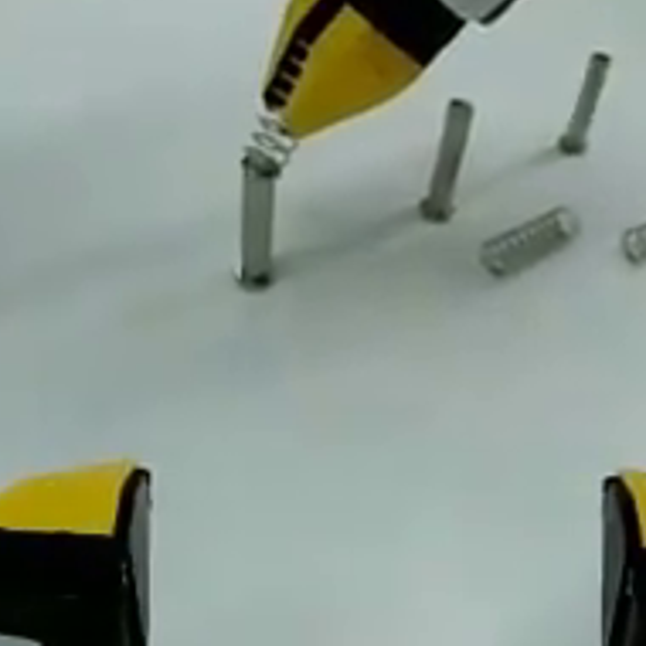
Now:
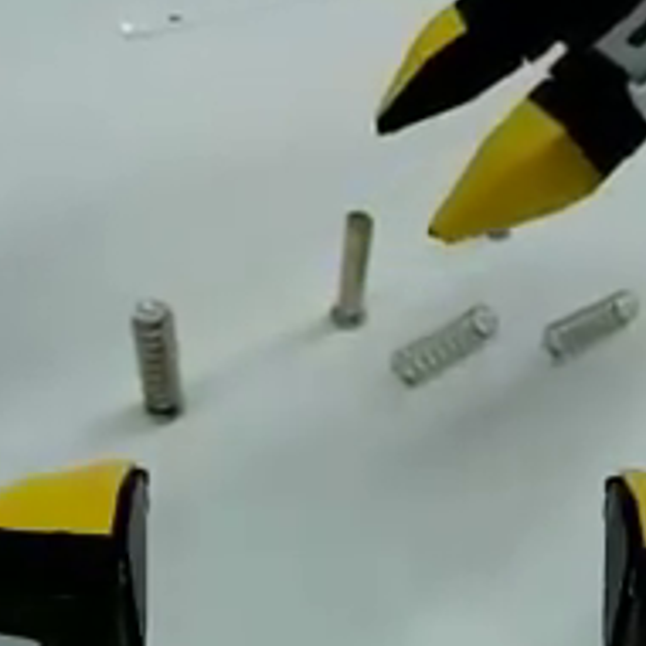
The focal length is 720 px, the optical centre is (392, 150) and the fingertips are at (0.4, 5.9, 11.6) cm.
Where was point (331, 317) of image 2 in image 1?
[421, 209]
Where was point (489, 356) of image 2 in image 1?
[571, 256]
